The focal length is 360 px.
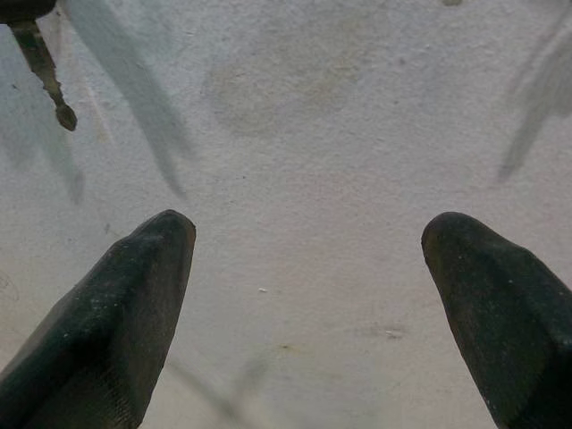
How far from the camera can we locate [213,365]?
0.302m

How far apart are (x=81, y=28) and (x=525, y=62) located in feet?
0.566

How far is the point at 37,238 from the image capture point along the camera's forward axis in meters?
0.246

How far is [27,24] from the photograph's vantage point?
0.493 ft

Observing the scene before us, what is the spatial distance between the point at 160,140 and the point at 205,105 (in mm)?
32

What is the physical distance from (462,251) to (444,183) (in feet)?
0.280

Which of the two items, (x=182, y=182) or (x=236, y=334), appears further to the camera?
(x=236, y=334)

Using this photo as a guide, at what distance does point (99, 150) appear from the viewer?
0.187 metres

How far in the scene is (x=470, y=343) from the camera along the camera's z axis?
3.07 inches

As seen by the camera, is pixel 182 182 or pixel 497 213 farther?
pixel 182 182

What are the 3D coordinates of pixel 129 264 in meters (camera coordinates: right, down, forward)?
(-0.030, 0.011, 0.069)

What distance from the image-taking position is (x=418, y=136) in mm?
149

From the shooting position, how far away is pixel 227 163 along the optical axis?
0.176m

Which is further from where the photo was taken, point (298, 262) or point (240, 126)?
point (298, 262)

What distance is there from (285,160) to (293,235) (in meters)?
0.046

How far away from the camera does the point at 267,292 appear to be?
22.9cm

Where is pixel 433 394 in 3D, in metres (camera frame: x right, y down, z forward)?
(0.106, 0.133, 0.253)

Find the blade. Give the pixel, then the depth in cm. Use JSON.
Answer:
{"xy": [40, 62], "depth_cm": 15.9}
